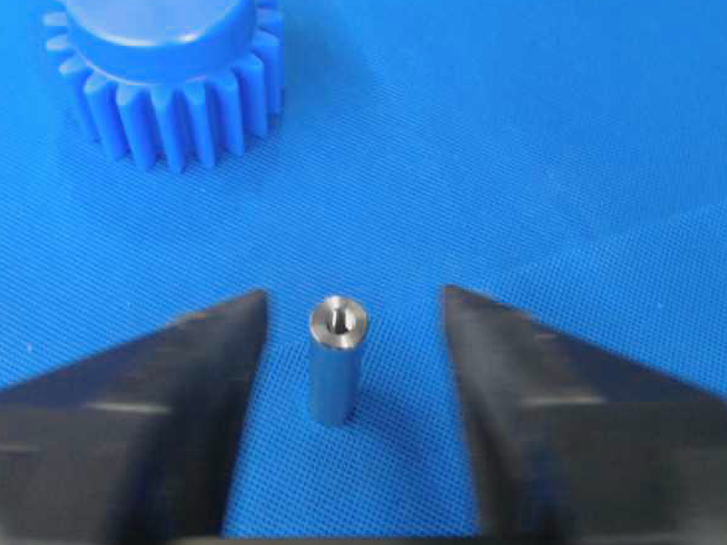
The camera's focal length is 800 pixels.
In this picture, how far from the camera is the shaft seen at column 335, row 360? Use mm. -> 151 mm.
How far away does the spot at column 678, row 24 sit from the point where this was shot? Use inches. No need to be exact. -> 11 in.
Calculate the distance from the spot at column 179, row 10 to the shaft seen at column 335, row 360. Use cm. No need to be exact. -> 11 cm.
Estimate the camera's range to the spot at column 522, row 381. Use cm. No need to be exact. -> 10 cm.
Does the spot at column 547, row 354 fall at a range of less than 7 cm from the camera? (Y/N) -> N.
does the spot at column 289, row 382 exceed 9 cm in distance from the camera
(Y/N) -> Y.
